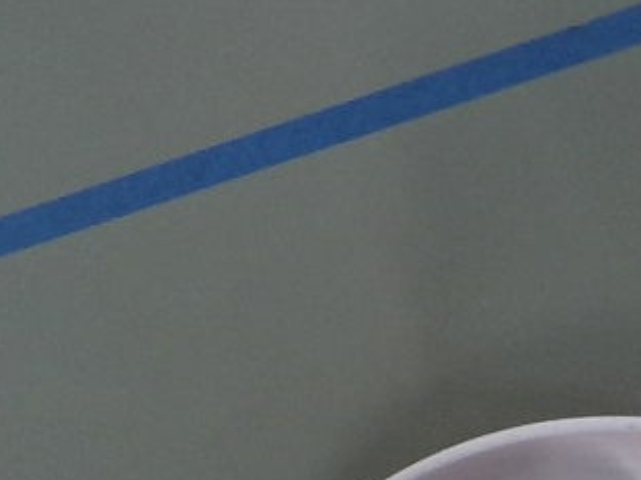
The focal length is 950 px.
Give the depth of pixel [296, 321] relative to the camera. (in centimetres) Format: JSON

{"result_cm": 24.1}

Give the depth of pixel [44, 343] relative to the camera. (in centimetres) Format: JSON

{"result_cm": 24.4}

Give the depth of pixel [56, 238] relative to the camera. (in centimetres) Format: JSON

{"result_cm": 24.7}

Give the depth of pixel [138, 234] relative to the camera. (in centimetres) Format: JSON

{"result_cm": 24.6}

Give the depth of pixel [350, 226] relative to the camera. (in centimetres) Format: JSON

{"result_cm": 24.3}

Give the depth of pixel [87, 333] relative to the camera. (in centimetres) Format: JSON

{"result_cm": 24.4}

